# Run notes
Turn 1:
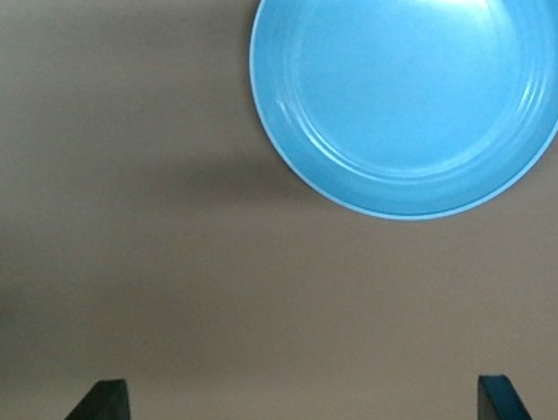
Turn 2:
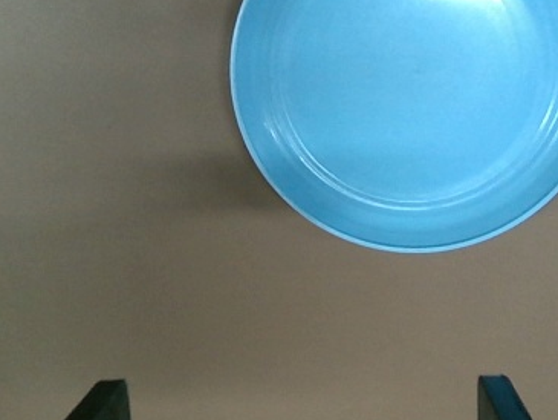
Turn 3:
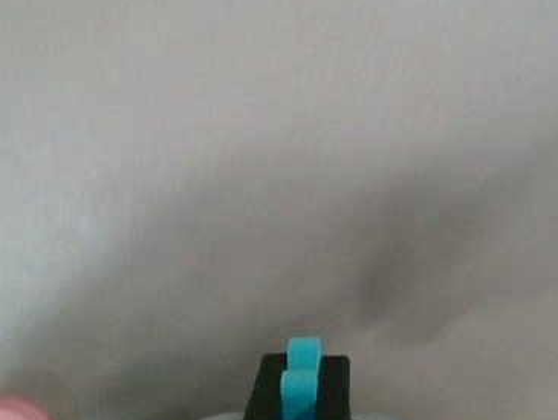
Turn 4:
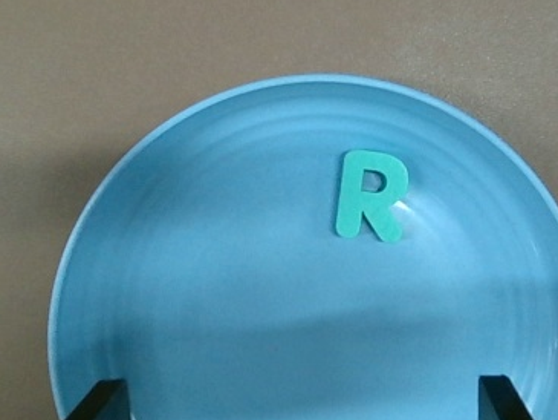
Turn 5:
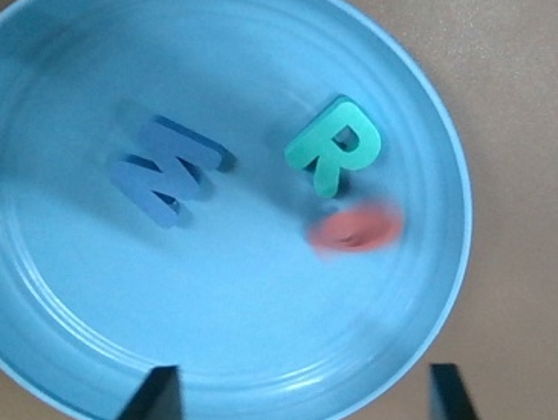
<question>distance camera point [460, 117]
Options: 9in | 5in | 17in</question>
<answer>9in</answer>
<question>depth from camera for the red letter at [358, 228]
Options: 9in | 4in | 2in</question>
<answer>9in</answer>
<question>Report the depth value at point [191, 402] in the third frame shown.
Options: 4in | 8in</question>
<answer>8in</answer>
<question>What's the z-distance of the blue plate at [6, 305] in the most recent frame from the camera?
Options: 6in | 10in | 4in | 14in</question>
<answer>10in</answer>
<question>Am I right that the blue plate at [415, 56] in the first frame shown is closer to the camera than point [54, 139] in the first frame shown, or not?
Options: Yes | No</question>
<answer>Yes</answer>
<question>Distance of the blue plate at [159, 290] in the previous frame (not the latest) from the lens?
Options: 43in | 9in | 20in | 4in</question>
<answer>9in</answer>
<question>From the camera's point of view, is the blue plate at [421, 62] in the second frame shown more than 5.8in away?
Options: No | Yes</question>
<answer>Yes</answer>
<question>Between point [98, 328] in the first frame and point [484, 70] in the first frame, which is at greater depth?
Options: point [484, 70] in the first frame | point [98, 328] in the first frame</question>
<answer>point [98, 328] in the first frame</answer>
